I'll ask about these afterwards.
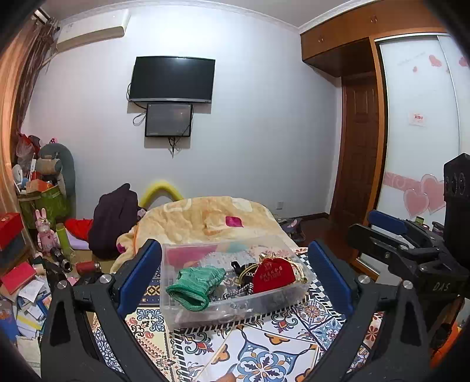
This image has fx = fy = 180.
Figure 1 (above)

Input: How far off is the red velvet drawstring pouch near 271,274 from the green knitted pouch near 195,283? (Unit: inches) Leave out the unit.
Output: 4.8
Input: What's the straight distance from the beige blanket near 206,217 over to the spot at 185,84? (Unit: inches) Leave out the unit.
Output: 45.6
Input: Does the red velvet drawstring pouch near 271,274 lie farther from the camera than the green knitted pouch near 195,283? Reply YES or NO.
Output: YES
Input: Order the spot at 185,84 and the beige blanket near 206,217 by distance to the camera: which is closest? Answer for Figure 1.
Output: beige blanket near 206,217
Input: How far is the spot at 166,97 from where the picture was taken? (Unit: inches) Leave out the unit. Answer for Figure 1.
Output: 50.7
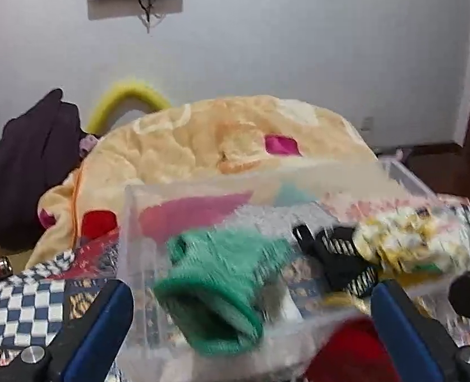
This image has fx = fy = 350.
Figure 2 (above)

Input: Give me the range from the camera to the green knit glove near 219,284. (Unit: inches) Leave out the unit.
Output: 5.7
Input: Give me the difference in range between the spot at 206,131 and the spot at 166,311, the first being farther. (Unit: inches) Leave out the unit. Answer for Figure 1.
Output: 53.6
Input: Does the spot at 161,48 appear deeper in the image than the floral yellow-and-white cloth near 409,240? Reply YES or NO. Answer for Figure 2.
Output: YES
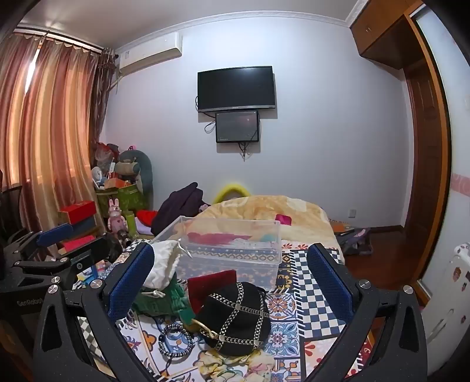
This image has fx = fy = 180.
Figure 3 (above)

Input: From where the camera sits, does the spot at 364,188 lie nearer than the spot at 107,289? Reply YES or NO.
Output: NO
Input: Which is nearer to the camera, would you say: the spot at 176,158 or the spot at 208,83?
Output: spot at 208,83
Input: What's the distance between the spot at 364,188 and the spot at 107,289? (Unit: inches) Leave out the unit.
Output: 81.7
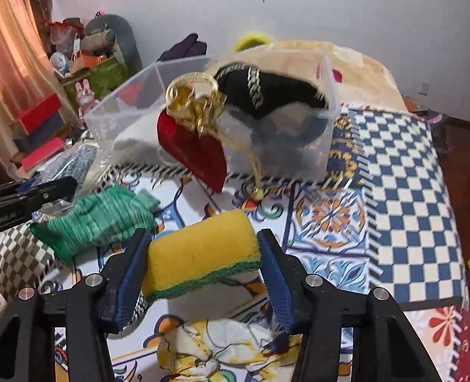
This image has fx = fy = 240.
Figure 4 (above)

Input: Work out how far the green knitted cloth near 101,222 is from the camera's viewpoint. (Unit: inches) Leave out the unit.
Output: 7.0
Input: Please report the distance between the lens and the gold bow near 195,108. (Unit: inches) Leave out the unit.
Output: 6.0
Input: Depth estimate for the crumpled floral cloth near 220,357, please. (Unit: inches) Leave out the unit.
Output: 4.3
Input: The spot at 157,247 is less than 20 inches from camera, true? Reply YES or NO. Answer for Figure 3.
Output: YES
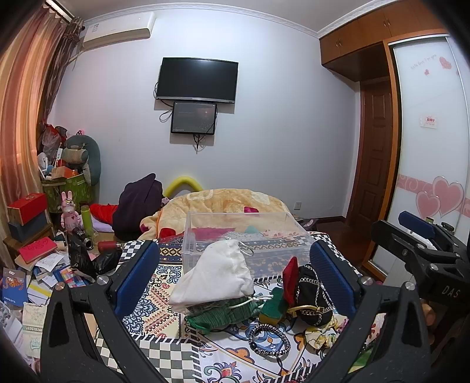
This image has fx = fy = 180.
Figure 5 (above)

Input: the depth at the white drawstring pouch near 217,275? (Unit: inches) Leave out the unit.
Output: 8.1
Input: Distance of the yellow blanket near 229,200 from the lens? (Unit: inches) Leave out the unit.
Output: 38.3
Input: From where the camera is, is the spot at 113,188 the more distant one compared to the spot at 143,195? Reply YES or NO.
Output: YES
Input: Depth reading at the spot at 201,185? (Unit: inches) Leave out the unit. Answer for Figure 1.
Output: 66.0
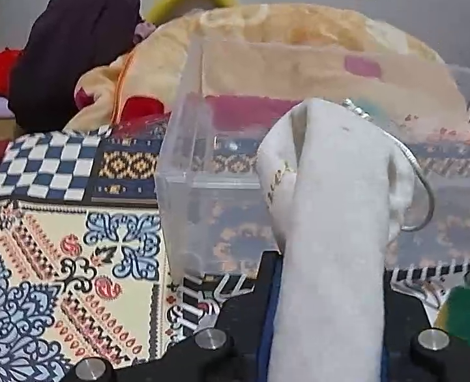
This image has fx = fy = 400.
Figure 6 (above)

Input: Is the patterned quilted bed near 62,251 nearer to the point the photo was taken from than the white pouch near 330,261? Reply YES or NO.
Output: NO
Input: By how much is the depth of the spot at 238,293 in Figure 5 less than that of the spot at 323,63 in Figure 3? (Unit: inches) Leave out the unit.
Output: 42.9
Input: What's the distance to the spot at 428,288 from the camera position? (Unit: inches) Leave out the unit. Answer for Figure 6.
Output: 8.4
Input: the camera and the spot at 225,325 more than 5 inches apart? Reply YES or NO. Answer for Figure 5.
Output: YES
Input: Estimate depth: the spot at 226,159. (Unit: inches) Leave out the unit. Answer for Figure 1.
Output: 66.6
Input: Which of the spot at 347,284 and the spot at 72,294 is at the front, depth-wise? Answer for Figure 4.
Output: spot at 72,294
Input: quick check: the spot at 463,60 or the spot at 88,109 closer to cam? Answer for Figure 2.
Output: spot at 88,109
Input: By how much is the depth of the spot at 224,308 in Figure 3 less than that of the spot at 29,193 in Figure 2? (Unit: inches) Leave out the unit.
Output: 19.1
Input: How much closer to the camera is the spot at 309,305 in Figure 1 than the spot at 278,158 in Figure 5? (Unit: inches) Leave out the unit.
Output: 61.3
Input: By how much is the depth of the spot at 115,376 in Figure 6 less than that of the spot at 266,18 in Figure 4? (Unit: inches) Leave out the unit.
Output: 45.3
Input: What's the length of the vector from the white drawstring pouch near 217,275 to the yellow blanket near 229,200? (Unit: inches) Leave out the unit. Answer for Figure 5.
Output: 30.2
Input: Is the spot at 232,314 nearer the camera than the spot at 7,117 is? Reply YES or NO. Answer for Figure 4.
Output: YES
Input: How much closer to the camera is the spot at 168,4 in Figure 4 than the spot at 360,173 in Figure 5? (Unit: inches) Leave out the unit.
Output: 29.6
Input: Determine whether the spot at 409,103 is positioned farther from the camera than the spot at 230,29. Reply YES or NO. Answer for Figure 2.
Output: YES
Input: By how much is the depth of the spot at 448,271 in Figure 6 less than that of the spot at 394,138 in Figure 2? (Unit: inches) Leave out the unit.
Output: 69.6
